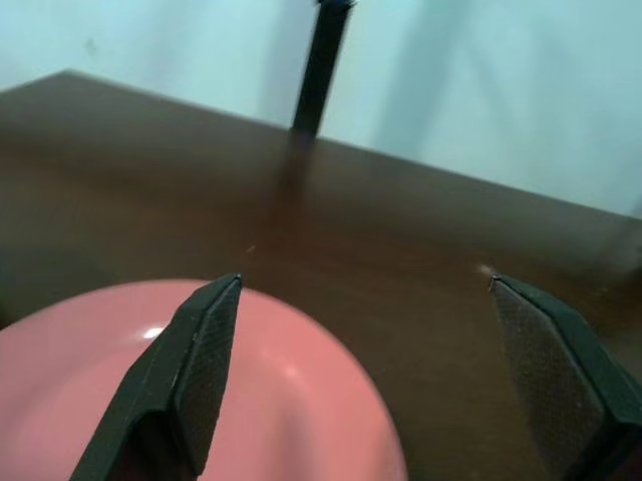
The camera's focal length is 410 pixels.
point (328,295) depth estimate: 28.1 centimetres.
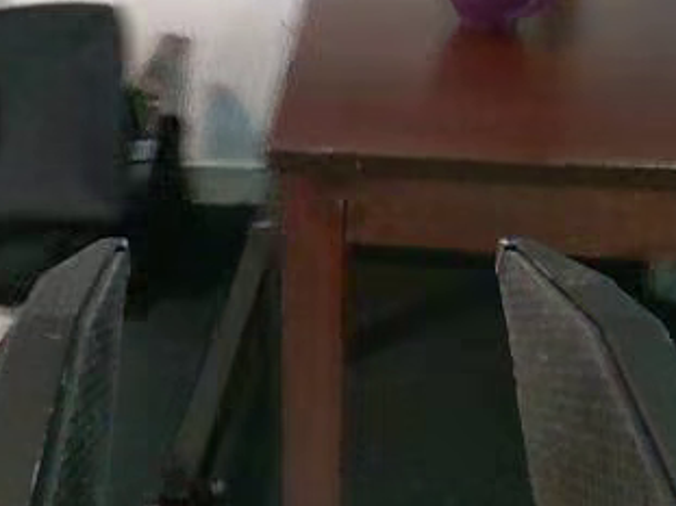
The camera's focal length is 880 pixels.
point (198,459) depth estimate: 94.9 centimetres.
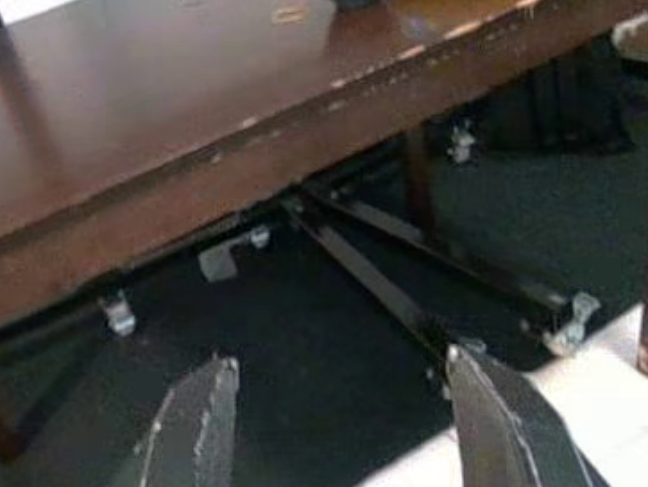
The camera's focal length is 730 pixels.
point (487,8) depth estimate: 63.5 centimetres.
